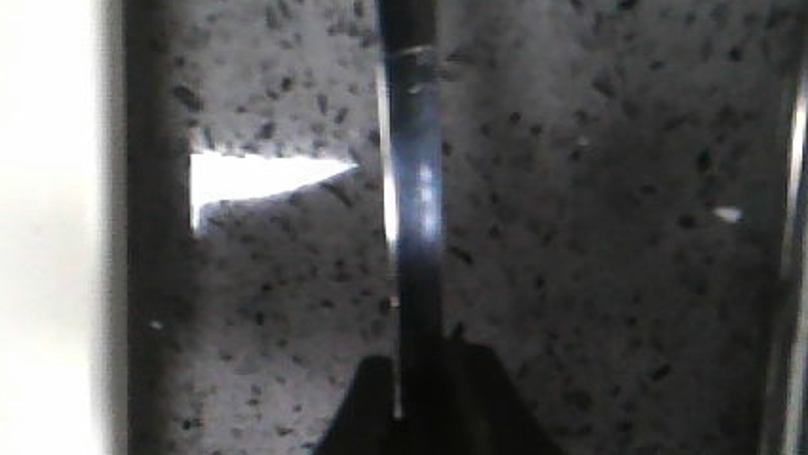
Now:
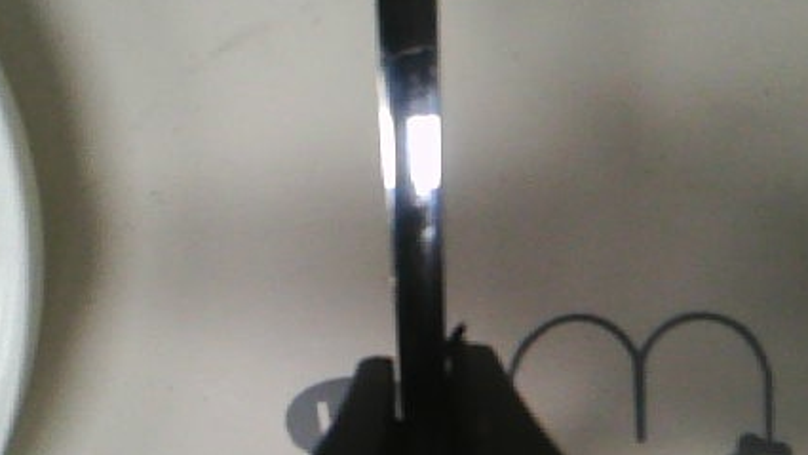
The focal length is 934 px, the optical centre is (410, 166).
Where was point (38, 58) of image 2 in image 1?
out of view
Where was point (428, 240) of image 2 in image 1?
moved
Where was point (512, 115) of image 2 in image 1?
out of view
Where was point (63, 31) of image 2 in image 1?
out of view
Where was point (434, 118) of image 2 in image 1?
moved
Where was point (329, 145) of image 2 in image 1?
out of view
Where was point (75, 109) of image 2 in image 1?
out of view
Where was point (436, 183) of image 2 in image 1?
moved
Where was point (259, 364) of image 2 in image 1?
out of view
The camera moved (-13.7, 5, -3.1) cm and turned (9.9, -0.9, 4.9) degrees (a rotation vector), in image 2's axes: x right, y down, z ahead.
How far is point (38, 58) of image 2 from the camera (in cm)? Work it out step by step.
In image 1: out of view, so can't triangulate
Depth by eye ≈ 18.5 cm
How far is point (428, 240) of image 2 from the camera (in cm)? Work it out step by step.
In image 1: it moved, so can't triangulate
Depth by eye ≈ 9.6 cm
